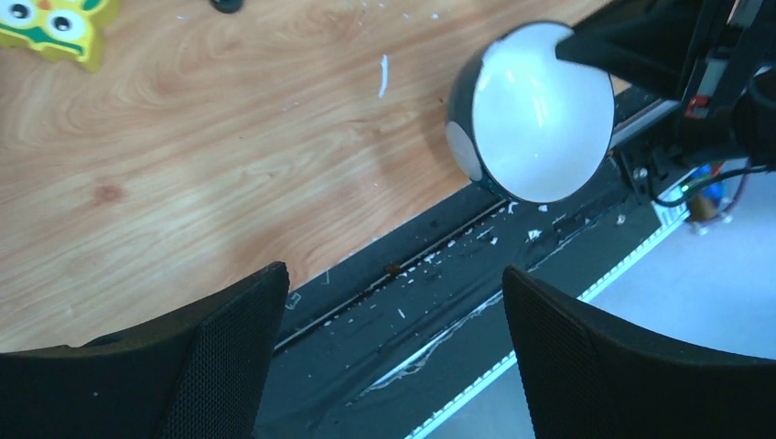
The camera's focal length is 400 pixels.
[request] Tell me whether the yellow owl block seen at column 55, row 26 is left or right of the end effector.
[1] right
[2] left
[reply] 2
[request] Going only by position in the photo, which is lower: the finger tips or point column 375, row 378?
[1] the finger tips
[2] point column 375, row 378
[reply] 2
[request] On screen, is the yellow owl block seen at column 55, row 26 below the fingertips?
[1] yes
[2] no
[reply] 2
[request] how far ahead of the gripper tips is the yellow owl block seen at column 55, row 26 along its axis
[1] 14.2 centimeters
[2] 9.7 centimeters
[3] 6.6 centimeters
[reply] 1
